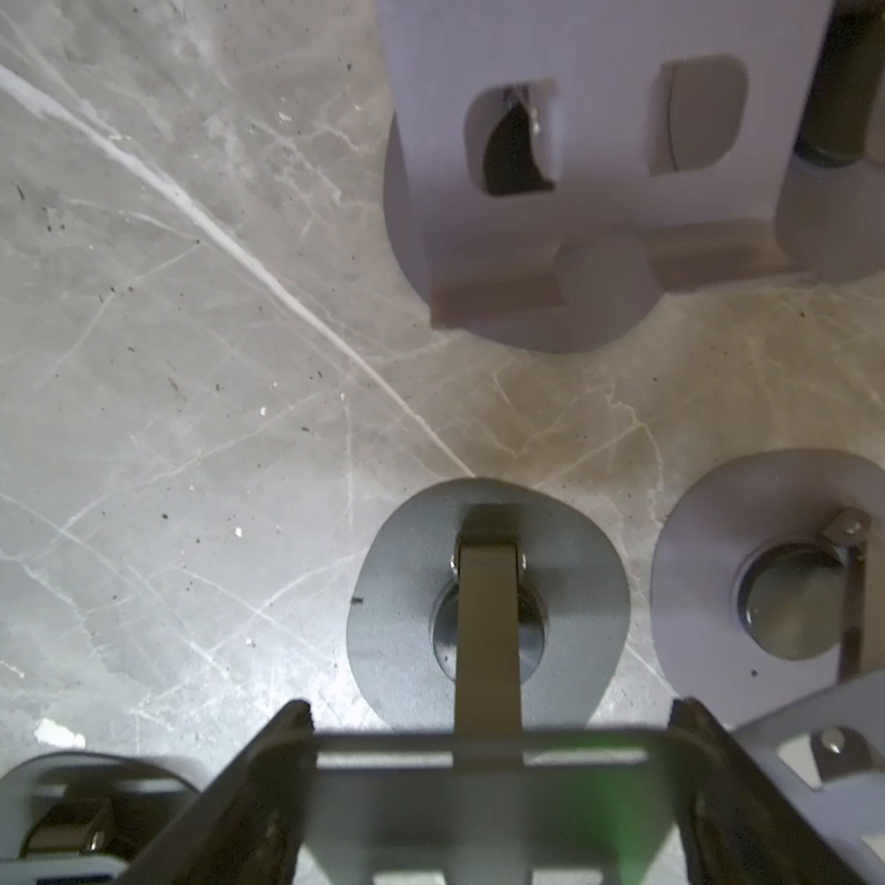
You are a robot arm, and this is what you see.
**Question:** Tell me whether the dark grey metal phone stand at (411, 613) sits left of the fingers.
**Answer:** yes

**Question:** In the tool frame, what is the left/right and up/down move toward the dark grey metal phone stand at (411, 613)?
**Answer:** left 2.3 cm / down 2.3 cm

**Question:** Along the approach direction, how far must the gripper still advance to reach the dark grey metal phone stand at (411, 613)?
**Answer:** roughly 5.1 cm

